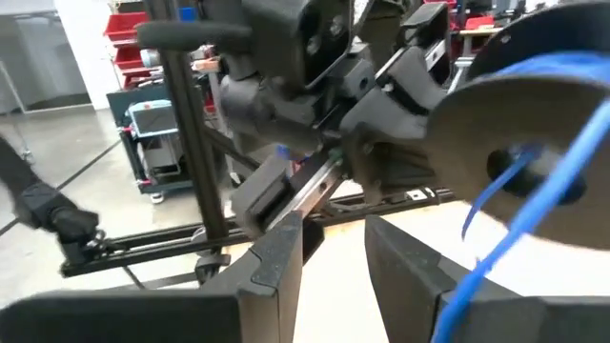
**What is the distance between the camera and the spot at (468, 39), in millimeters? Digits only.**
3585

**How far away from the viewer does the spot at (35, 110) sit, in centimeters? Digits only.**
508.8

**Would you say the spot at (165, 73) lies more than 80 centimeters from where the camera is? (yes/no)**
No

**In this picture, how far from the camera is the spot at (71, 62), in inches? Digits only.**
192.9

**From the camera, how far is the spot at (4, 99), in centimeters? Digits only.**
492.6

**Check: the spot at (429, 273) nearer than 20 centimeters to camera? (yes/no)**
Yes

